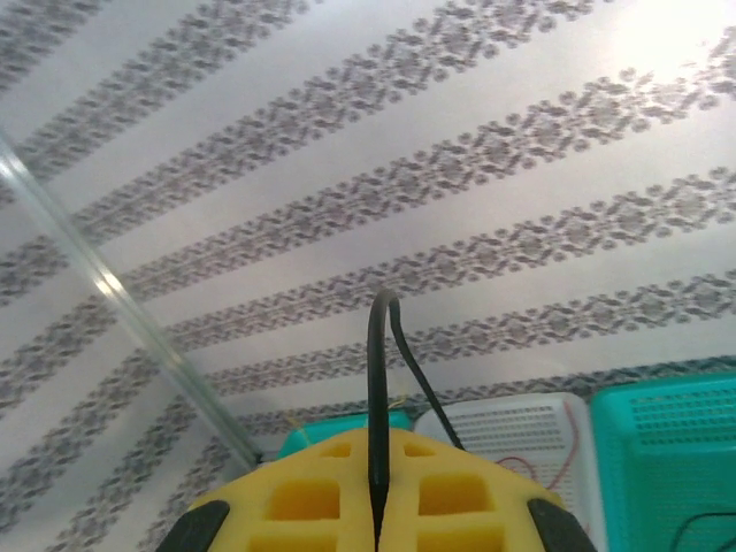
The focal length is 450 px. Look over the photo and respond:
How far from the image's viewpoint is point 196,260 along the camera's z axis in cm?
79.3

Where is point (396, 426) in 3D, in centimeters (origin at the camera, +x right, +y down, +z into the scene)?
(4.8, 24.9, 77.5)

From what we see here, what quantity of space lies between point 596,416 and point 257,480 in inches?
25.51

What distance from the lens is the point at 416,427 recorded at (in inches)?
29.25

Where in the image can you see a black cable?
[376, 392]

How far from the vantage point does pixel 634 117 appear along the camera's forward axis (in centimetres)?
47.8

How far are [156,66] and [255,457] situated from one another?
848mm

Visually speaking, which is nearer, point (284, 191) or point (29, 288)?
point (284, 191)

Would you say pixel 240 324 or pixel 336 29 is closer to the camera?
pixel 336 29

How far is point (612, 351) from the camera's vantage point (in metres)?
0.643

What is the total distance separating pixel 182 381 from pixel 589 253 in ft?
2.688

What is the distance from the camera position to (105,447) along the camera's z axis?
2.662 feet

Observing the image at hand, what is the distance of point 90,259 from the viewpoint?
846mm

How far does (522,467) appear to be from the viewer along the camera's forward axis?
27.69 inches

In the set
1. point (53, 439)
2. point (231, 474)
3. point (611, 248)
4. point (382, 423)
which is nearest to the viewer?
point (382, 423)

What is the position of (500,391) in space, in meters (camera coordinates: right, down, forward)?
(0.220, 0.184, 0.751)

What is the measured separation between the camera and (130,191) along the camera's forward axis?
74.8cm

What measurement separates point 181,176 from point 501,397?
2.069 ft
